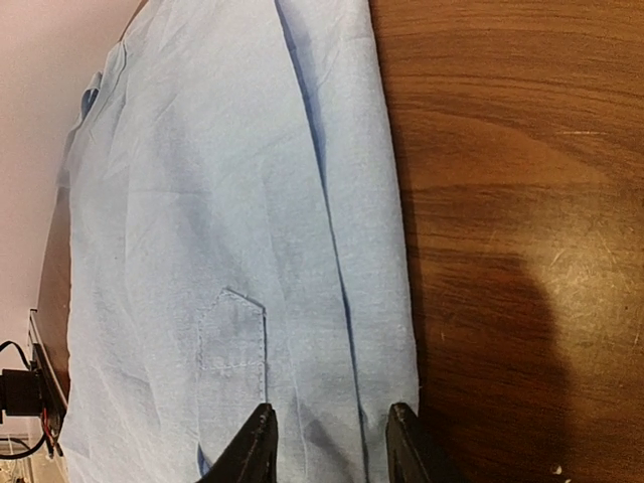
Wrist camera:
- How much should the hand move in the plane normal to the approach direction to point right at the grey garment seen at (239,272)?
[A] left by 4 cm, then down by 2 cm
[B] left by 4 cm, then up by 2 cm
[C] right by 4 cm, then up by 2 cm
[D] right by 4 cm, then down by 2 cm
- [B]
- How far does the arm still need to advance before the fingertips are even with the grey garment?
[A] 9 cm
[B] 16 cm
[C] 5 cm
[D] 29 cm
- [C]
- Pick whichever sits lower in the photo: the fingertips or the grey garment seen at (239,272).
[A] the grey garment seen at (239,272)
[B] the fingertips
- [B]
